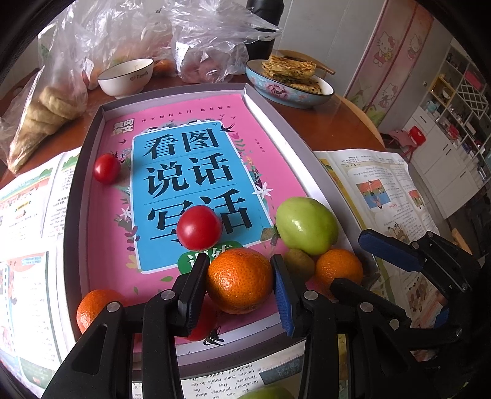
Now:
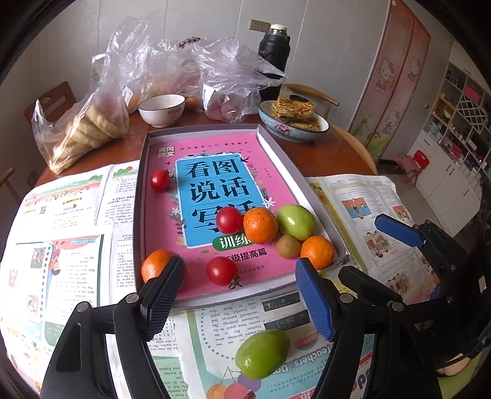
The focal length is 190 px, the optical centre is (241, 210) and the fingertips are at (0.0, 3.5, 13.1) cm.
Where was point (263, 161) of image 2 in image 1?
[253, 130]
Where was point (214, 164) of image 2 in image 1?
[184, 136]
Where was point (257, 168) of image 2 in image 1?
[245, 139]
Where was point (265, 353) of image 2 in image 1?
out of view
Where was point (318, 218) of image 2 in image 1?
[336, 216]
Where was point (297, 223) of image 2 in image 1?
[309, 229]
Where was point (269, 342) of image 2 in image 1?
out of view
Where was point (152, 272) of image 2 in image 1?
[86, 325]
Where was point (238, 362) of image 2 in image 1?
out of view
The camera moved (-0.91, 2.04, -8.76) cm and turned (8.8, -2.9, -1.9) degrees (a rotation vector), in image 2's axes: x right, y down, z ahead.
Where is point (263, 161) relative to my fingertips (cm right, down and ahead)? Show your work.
In image 1: (253, 130)
Lens distortion: small
Without the rotation = (253, 130) rotated by (-8.8, 2.9, 1.9) degrees = (264, 163)
Shift in y = 163 - 161 = 2 px, too small to triangulate
Depth by eye ≈ 32.4 cm
Right of the camera ≈ 3.9 cm
Down from the camera ≈ -8.5 cm
Offset = (right, down, depth) - fingertips = (3.9, -8.5, 32.4) - (0.0, 3.5, 13.1) = (3.9, -12.0, 19.3) cm
Would closing now pinch that exact spot? no
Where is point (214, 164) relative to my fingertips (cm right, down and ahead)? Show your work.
In image 1: (184, 136)
Lens distortion: too large to triangulate
Depth by eye ≈ 30.4 cm
Right of the camera ≈ -4.5 cm
Down from the camera ≈ -7.6 cm
Offset = (right, down, depth) - fingertips = (-4.5, -7.6, 30.4) - (0.0, 3.5, 13.1) = (-4.5, -11.1, 17.3) cm
Would closing now pinch that exact spot? no
